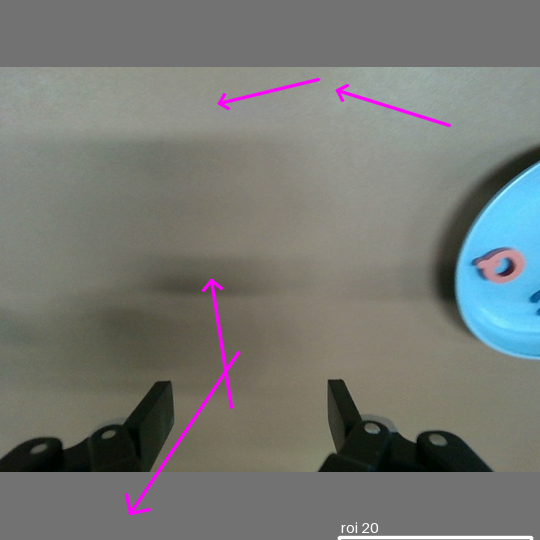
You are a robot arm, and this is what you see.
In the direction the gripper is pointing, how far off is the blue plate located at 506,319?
Roughly 14.5 cm
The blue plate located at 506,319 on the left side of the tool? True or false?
False
